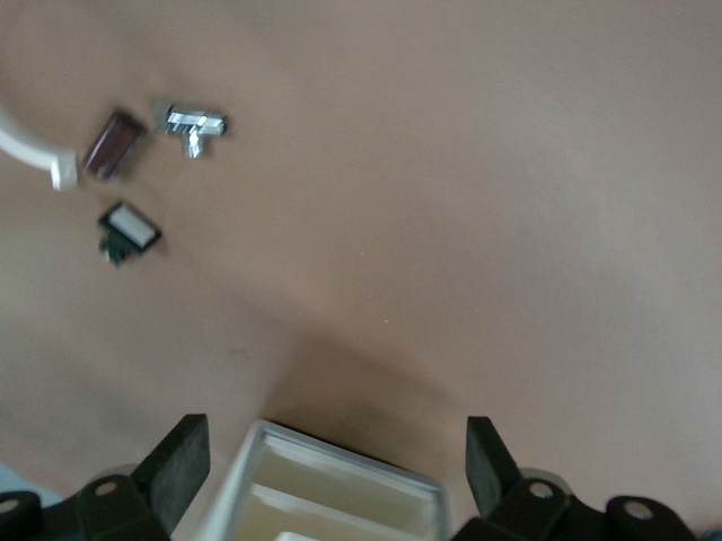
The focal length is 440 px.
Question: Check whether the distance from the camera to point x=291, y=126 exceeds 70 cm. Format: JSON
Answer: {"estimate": false}

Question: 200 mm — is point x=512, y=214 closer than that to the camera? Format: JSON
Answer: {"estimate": false}

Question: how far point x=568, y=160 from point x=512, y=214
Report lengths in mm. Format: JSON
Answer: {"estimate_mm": 63}

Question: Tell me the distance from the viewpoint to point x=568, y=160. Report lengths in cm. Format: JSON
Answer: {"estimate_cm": 36.4}

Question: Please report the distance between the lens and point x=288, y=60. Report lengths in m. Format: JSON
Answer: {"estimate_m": 0.346}

